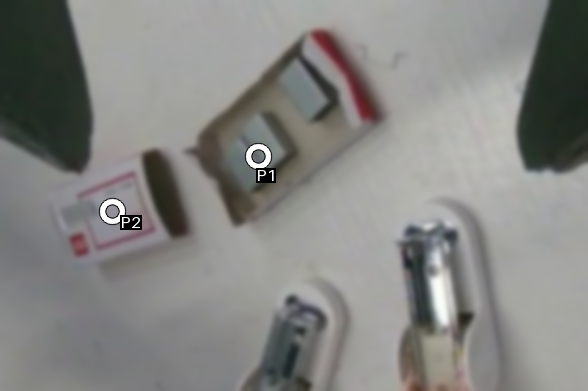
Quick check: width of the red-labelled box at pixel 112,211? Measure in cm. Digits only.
3.9
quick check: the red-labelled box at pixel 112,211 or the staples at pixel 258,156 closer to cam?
staples
